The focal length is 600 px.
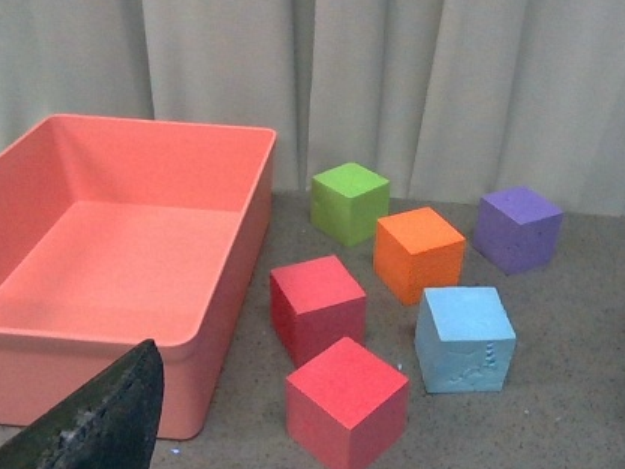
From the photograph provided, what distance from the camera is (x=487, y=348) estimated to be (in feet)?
1.404

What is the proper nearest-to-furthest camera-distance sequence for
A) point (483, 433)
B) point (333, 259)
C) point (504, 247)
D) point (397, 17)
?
point (483, 433) < point (333, 259) < point (504, 247) < point (397, 17)

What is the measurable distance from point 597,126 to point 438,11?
21.3 centimetres

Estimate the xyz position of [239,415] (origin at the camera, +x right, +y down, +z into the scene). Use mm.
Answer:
(-53, 132, 434)

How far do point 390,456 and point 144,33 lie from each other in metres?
0.525

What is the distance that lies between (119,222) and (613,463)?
20.48 inches

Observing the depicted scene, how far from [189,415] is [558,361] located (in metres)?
0.300

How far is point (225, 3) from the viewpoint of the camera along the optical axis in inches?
24.75

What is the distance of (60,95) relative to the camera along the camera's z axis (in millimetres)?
694

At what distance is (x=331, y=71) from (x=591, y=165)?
1.019 ft

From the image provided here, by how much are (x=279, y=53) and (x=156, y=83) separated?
0.149 m

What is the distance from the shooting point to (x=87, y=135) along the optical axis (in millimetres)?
652

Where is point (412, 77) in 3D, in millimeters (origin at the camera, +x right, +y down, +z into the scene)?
(112, -173, 661)

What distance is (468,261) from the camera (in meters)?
0.612

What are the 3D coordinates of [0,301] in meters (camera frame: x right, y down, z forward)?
(-0.273, 0.060, 0.541)

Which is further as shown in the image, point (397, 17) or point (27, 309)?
point (397, 17)

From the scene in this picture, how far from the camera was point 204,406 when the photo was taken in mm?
419

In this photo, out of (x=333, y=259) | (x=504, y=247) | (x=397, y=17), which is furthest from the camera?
(x=397, y=17)

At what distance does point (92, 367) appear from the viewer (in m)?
0.371

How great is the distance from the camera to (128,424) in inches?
3.41

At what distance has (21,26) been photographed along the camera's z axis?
2.245 ft

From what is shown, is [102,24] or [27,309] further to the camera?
[102,24]

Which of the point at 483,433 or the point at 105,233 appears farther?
the point at 105,233
